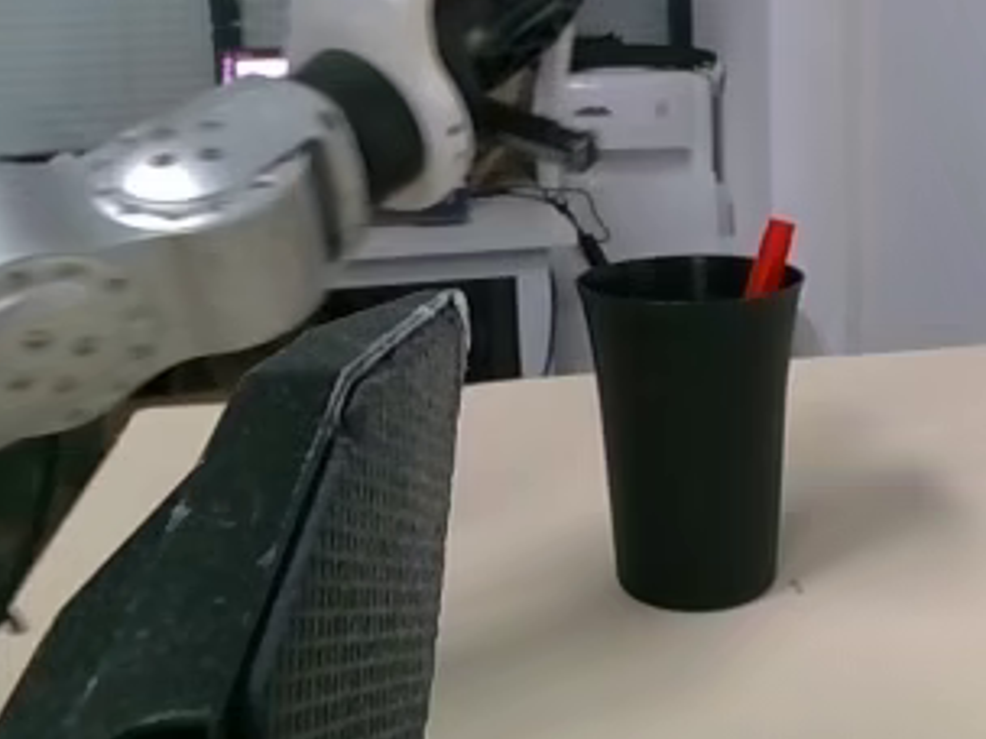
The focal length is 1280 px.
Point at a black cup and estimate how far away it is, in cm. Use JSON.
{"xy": [718, 461], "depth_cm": 43.7}
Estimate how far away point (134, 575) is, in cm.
6.4
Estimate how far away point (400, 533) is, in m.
0.081
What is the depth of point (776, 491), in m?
0.461
